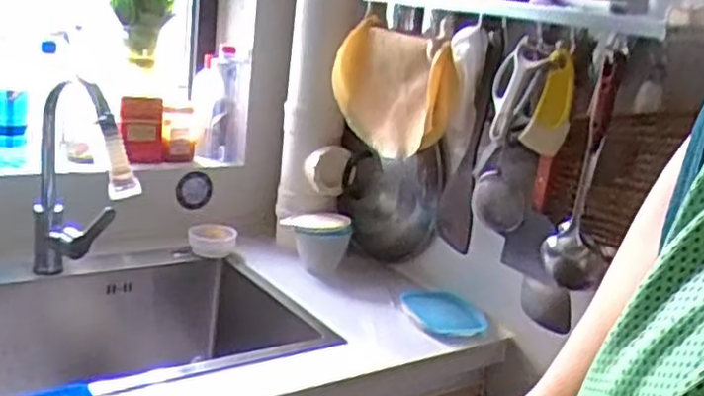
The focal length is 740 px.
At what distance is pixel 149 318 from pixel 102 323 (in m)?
0.089

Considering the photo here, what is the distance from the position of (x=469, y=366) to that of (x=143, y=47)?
0.835 m

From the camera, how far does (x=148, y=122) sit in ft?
4.859

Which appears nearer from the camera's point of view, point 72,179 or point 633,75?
point 633,75

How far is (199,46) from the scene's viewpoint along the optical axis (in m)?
1.569

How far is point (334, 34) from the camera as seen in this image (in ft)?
4.841

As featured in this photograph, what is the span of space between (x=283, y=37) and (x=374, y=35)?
36.0 cm

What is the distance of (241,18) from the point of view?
63.13 inches

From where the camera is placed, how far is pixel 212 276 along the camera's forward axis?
4.663ft

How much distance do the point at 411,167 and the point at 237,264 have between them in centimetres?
38.9

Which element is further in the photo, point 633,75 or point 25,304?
point 25,304

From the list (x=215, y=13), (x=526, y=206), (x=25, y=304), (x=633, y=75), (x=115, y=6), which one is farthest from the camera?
(x=215, y=13)

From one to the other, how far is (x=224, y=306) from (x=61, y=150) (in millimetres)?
421

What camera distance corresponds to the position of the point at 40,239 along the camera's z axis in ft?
3.901

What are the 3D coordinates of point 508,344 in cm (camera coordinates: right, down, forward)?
(25.6, 23.9, 121.1)

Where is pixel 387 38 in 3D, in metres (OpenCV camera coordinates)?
(0.060, -0.274, 1.269)

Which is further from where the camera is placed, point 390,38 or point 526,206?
point 390,38

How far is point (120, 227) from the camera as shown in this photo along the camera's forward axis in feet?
4.459

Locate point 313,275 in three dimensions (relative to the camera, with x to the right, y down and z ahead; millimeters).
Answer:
(-73, 149, 1418)

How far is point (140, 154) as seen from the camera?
1.444 m

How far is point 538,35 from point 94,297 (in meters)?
0.835

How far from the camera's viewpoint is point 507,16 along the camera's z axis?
1046 mm

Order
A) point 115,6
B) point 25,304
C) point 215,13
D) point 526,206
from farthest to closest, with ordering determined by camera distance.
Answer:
point 215,13
point 115,6
point 25,304
point 526,206
